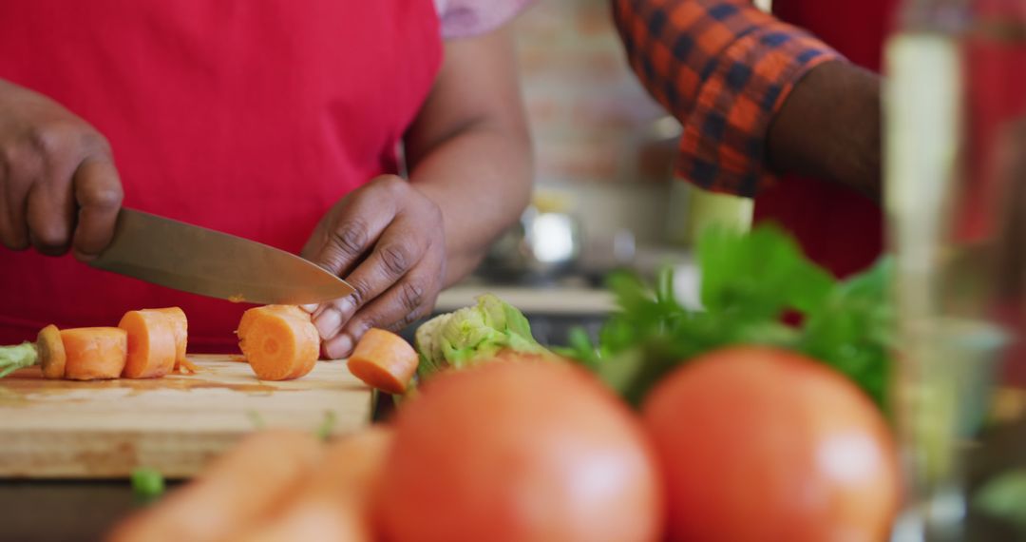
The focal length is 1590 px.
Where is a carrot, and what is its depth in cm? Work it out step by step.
Pixel: (279, 342)
Endpoints: (241, 319), (315, 362)
Apparent size = sqrt((315 - 241)**2 + (362 - 319)**2) = 86 px
Real size ~ 5.6 cm
Distance = focal length * real size / apparent size = 1590 * 5.6 / 86 = 103.5 cm
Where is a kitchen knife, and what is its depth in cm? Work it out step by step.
Pixel: (215, 263)
Endpoints: (112, 241), (350, 293)
Apparent size = sqrt((350 - 112)**2 + (293 - 241)**2) = 244 px
Real size ~ 16.9 cm
Distance = focal length * real size / apparent size = 1590 * 16.9 / 244 = 110.1 cm
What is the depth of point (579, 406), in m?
0.639
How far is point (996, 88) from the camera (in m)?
0.647
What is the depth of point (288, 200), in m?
1.226
